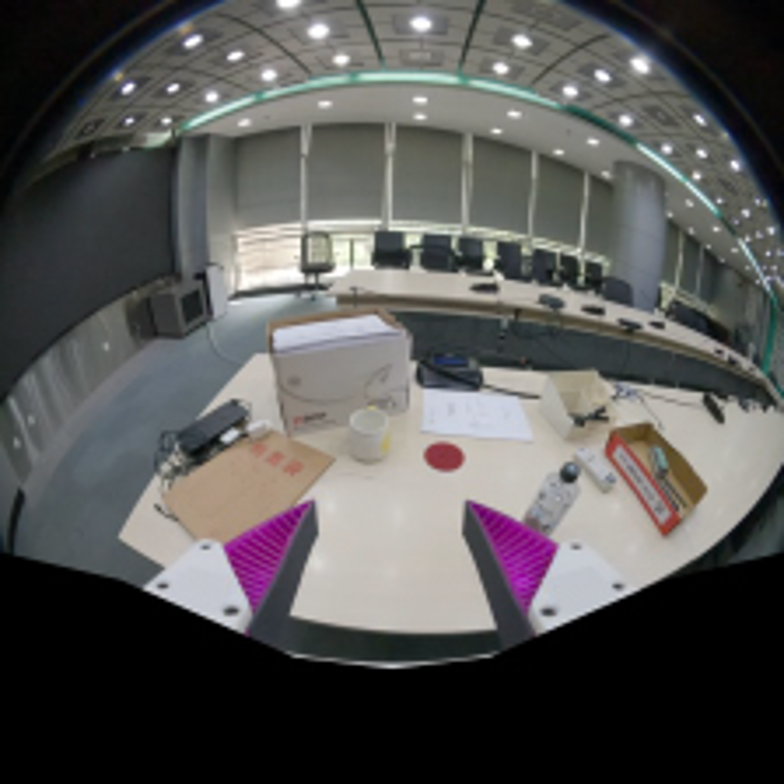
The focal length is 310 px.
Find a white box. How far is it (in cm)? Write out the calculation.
Position in the image: (337, 365)
Edges: (278, 378), (412, 356)
Apparent size = √((412 − 278)² + (378 − 356)²) = 136 px
Actual size ≈ 30.9 cm
Depth = focal length × actual size ÷ apparent size = 310 × 30.9 ÷ 136 = 70.4 cm
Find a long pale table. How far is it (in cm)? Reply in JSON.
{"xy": [386, 526], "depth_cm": 51.2}
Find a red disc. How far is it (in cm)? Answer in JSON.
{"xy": [442, 449], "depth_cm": 69.2}
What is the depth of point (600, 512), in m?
0.510
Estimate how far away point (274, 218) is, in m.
4.321
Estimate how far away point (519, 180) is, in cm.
431.6
